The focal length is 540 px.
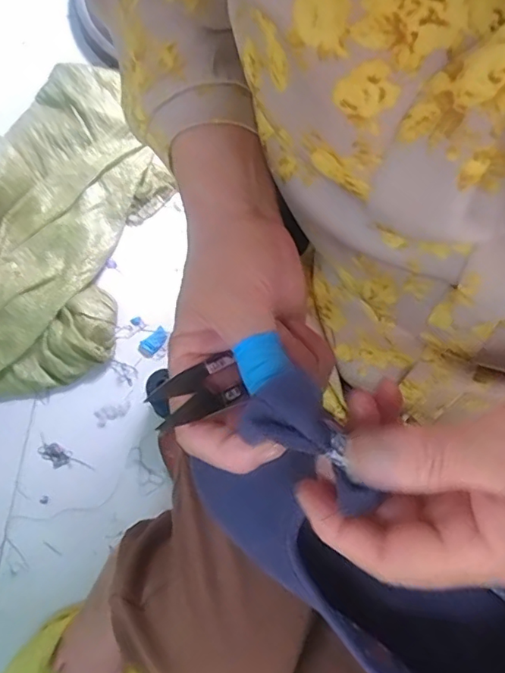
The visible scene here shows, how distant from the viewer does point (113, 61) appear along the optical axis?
1.03m

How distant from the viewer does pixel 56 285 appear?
86.4cm

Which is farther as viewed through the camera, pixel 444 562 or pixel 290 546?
pixel 290 546

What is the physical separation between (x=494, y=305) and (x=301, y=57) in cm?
12.2

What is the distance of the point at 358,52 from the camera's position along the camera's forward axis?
0.19 meters

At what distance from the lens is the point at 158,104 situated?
0.30 metres

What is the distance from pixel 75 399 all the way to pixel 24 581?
0.27 metres

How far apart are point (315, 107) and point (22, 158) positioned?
0.85 meters

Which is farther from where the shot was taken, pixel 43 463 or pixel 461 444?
pixel 43 463

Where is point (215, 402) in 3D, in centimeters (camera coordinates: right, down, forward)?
(-1.6, 2.9, 23.8)

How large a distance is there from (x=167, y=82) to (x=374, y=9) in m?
0.15

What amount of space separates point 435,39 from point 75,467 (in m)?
0.79

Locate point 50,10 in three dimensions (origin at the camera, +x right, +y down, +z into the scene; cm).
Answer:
(-46.9, -75.6, 124.5)

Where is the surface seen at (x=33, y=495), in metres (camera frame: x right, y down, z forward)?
(-0.333, 0.242, 0.817)

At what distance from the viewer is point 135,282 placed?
905 millimetres

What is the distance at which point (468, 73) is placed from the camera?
17.9cm

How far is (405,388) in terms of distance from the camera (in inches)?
12.74

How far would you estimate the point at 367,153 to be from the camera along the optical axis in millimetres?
215

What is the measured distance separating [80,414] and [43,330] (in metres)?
0.14

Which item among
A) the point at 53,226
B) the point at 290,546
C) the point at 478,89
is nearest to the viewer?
the point at 478,89

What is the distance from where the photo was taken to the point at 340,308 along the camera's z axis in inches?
12.81

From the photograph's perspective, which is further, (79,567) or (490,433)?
(79,567)

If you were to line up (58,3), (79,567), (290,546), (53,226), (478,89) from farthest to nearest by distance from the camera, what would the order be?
(58,3) > (53,226) > (79,567) > (290,546) > (478,89)
